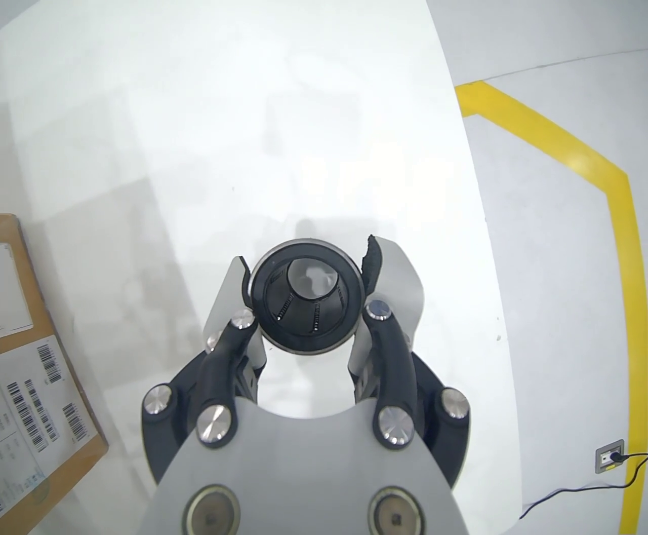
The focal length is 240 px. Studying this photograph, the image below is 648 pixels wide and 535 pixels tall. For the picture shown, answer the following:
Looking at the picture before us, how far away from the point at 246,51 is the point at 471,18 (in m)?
0.943

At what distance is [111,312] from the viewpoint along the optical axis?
0.638 ft

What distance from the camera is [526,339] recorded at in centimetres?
74.3

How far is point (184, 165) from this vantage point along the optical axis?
17.7 centimetres

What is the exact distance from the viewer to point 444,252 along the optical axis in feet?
0.561

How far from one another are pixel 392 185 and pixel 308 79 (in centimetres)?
9.5

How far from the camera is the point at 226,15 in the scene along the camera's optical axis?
16.2 centimetres

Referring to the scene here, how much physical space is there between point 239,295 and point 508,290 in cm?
89.8

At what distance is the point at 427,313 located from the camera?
0.581ft

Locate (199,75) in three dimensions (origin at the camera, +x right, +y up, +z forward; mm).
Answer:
(-88, 136, 169)

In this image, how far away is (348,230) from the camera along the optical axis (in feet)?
0.571

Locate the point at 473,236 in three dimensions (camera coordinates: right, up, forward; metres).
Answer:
(0.110, 0.016, 0.168)

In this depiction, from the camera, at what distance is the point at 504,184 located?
0.706 m

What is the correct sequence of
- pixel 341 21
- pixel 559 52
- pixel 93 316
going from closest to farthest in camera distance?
pixel 341 21, pixel 93 316, pixel 559 52

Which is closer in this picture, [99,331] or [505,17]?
[99,331]

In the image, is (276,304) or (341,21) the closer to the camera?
(276,304)

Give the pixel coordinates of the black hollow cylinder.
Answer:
[307,304]

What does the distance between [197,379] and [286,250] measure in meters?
0.055
